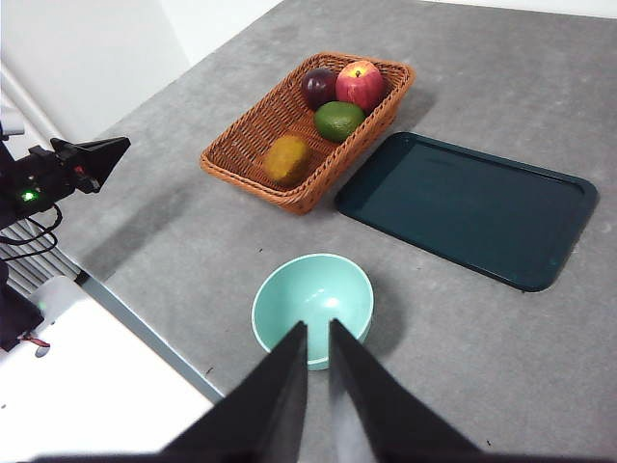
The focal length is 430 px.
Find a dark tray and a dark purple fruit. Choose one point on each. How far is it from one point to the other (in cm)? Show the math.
Dark tray: pixel (508, 219), depth ≈ 48.4 cm
Dark purple fruit: pixel (320, 81), depth ≈ 63.6 cm
Offset in the image plane ≈ 29.2 cm
Depth offset = 63.6 - 48.4 = 15.2 cm
Total distance = √(offset in the image plane² + depth offset²) = √(29.2² + 15.2²) = 32.9 cm
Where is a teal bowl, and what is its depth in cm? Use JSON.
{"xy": [315, 288], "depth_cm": 46.1}
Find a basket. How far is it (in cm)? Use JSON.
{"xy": [281, 113], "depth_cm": 66.8}
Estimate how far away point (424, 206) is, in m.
0.524
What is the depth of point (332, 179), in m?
0.569
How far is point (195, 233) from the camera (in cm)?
59.5
